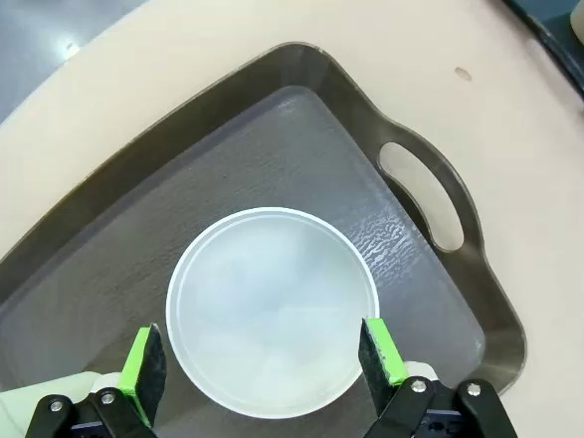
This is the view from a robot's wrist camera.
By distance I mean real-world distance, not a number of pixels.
Between pixel (255,307) and pixel (551,135), the distance is 27.8 cm.
The real-world distance between pixel (393,321) and pixel (474,2) is approximately 29.9 cm.
Pixel (393,321) appears at a camera distance of 23.0 cm.
Looking through the camera, pixel (208,154) is about 25.5 cm away.
In this image, the depth of pixel (375,367) is roughly 11.6 cm.
